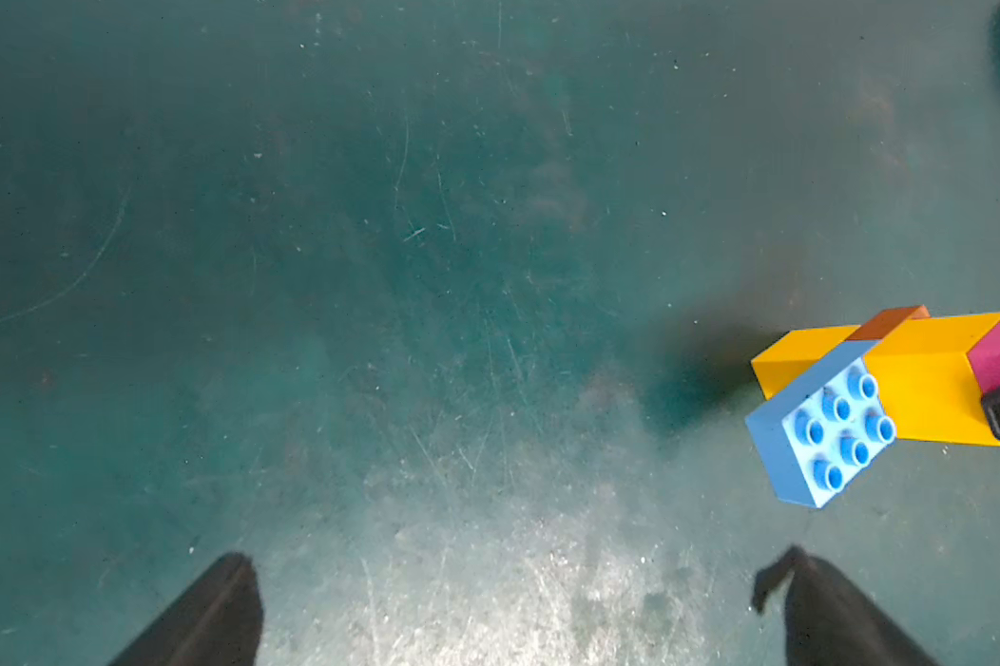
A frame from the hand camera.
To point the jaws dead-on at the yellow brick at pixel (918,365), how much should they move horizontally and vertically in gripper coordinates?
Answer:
0.136 m to the right, 0.047 m down
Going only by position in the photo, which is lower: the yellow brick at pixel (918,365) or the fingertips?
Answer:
the fingertips
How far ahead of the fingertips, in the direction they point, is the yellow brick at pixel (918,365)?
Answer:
0.115 m
